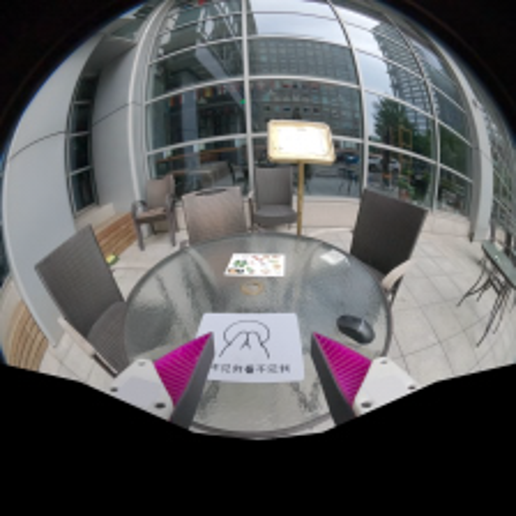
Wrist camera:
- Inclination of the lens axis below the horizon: 30°
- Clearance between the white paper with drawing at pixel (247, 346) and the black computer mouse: 0.100 m
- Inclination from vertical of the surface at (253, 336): 90°
